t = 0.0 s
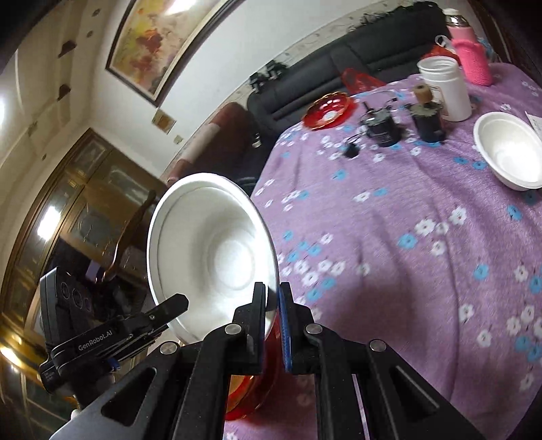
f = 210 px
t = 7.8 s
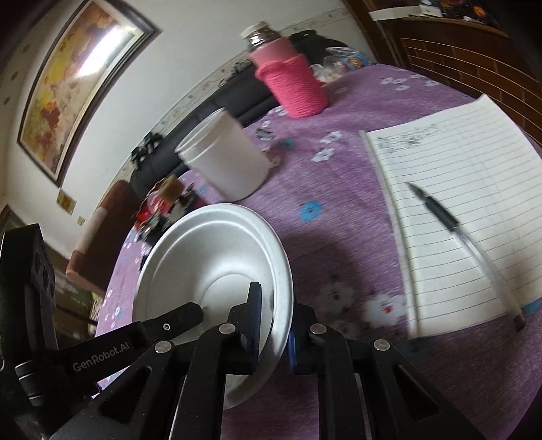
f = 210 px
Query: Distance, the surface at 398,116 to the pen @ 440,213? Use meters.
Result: 0.15 m
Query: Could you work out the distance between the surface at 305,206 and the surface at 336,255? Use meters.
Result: 0.06 m
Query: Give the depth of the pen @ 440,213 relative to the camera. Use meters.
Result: 0.10 m
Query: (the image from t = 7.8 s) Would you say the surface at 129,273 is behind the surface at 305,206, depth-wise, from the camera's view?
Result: yes
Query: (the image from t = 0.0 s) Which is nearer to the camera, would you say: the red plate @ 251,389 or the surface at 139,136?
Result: the red plate @ 251,389
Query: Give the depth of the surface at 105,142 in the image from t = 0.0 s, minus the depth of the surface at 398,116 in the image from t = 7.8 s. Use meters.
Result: 2.19 m
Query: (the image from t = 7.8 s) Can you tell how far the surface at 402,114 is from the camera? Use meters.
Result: 0.17 m
